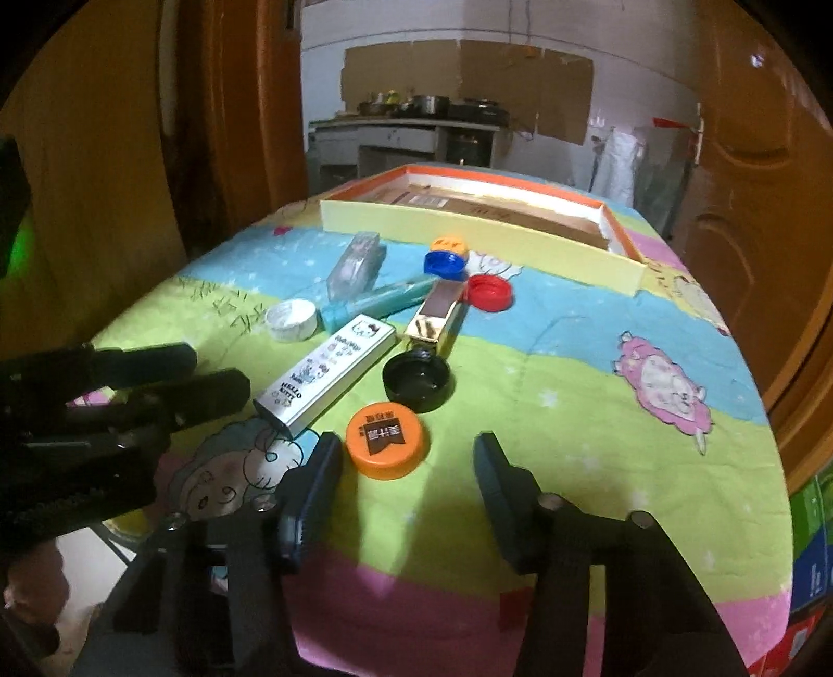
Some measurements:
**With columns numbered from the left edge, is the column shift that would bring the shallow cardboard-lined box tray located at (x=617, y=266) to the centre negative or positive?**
negative

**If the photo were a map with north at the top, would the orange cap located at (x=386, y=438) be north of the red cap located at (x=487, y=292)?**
no

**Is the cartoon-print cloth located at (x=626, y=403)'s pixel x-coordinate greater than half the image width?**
yes

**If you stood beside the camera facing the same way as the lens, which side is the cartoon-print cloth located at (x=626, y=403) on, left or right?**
right

